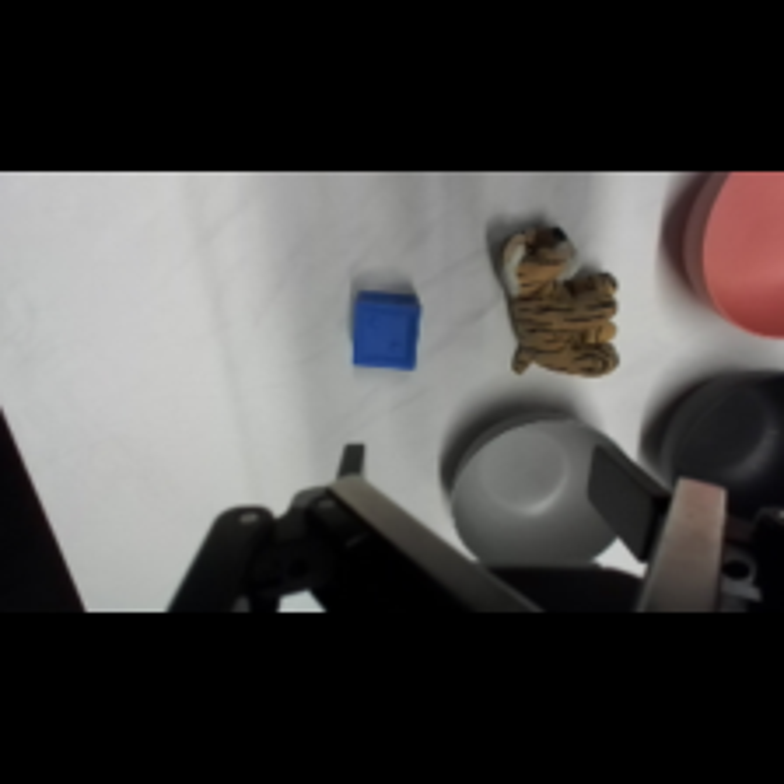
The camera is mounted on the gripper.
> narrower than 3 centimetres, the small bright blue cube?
No.
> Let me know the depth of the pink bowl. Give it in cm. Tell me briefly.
It's roughly 37.3 centimetres from the lens.
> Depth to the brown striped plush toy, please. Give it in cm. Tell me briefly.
Approximately 34.6 centimetres.
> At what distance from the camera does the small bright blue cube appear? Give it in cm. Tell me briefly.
Roughly 36.0 centimetres.
